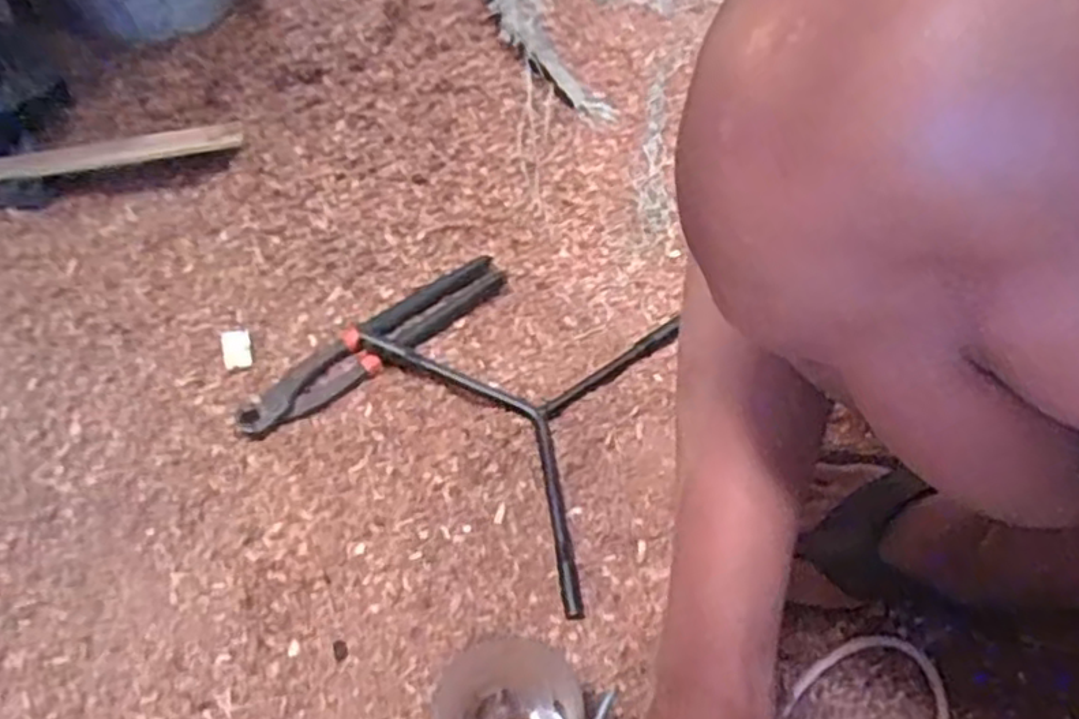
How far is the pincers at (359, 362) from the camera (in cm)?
62.7
